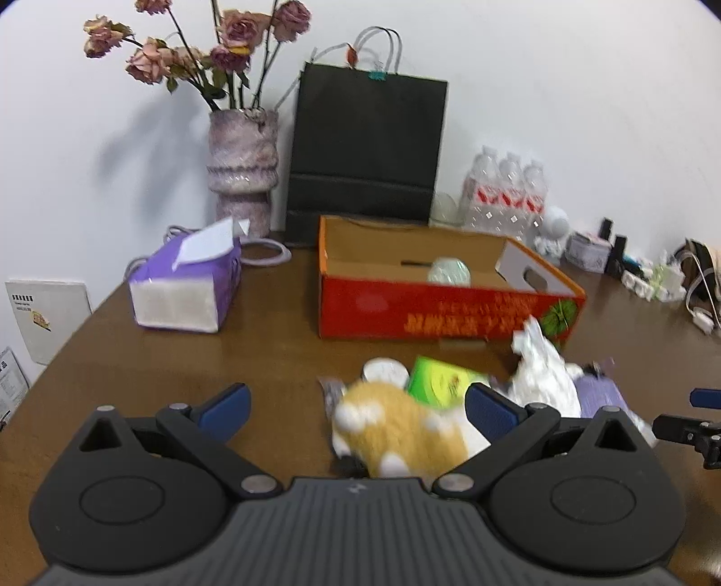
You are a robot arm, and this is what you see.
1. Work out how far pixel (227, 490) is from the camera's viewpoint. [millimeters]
58 millimetres.
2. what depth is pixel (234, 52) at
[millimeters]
Approximately 348 millimetres.
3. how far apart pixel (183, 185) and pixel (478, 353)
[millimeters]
roughly 654 millimetres
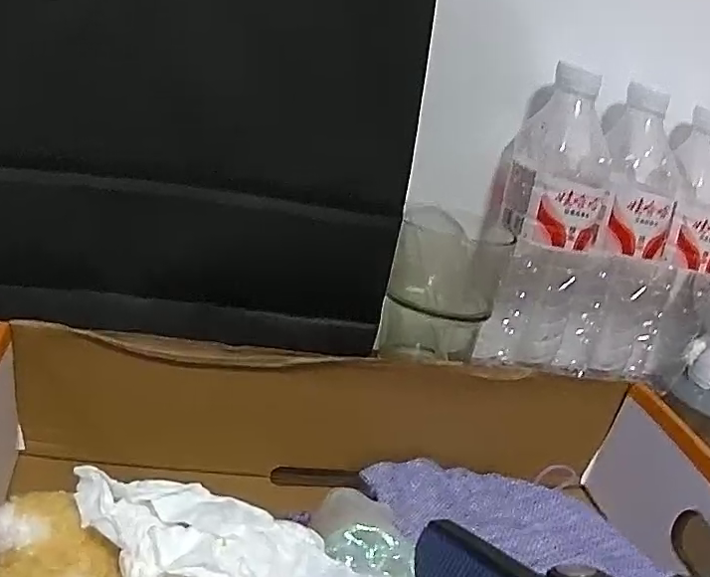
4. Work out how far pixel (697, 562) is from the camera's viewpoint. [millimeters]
313 millimetres.
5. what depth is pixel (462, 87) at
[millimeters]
Approximately 504 millimetres.
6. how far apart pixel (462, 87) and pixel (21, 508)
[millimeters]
roughly 401 millimetres
